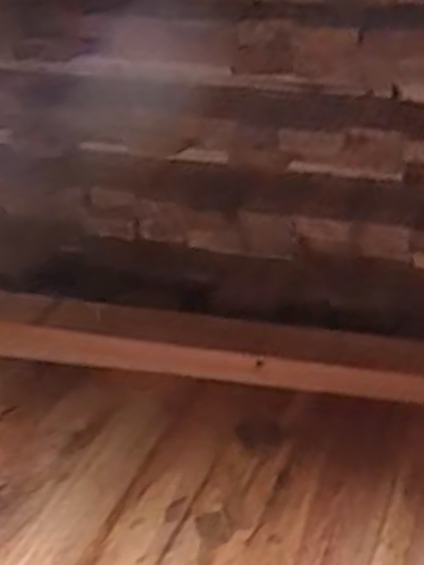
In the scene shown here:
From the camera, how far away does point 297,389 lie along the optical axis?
67.3cm

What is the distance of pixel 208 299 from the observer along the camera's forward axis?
32.16 inches

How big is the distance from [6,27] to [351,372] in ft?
1.43

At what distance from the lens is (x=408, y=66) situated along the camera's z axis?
62.4 centimetres

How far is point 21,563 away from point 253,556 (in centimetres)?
15.5

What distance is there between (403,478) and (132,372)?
261mm

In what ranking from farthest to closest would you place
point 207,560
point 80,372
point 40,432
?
point 80,372 → point 40,432 → point 207,560

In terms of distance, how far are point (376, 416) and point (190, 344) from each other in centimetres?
16.6

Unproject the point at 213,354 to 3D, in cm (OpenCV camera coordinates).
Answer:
(0.1, 6.0, 67.8)

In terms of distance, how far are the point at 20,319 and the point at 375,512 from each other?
1.232ft

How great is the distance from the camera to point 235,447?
616mm

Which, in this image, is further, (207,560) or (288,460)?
(288,460)

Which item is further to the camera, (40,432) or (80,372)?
(80,372)

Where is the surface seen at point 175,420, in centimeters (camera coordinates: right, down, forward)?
(-2.9, 11.1, 65.2)

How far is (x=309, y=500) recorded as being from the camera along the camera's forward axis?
1.848 feet

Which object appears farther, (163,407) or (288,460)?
(163,407)

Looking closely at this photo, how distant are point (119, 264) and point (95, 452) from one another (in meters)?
0.25

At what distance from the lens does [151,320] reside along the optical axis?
0.72 m

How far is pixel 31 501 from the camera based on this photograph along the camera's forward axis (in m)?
0.59

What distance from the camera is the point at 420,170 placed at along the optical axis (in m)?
0.65

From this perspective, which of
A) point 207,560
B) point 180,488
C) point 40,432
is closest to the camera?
point 207,560

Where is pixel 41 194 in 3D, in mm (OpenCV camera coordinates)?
(-167, -83, 840)

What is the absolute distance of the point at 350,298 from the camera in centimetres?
75.5
